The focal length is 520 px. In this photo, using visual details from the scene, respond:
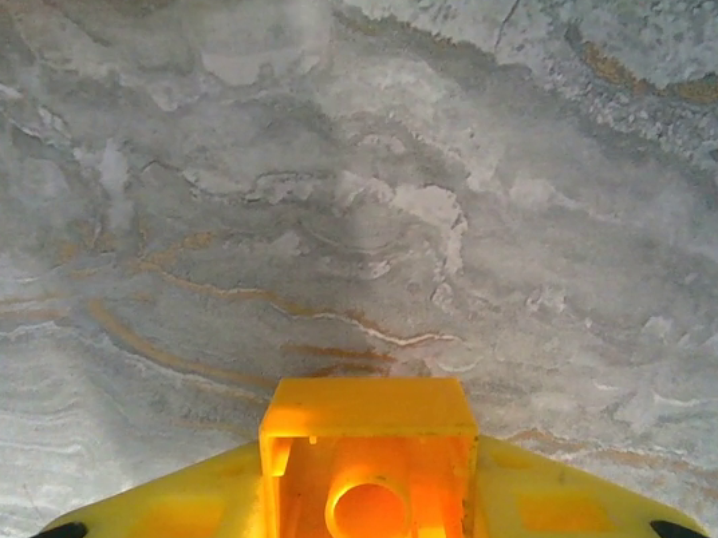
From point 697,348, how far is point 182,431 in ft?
0.34

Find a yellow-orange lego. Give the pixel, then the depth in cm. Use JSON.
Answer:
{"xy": [367, 410], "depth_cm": 8.5}

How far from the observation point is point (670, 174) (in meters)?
0.10

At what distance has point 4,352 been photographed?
107 mm

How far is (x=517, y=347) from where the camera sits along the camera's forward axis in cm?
10.3

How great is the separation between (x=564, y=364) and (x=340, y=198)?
55 mm

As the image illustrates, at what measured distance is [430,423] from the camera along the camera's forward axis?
8.0 cm

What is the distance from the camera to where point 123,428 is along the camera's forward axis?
109mm

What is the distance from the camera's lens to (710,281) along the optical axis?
0.325 feet

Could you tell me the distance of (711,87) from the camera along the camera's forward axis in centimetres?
9.3

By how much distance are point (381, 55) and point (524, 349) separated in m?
0.06

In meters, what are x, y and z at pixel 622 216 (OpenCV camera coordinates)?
(0.050, -0.010, 0.098)

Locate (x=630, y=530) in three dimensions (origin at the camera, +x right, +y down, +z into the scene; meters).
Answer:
(0.032, 0.031, 0.060)

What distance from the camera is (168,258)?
0.335 ft

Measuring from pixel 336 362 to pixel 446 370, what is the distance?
22 mm
